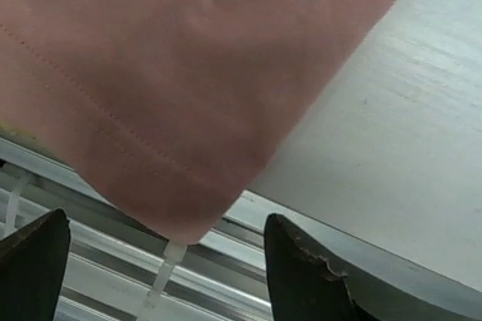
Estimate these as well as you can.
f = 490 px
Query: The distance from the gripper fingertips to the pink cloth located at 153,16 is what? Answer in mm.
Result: approx. 61 mm
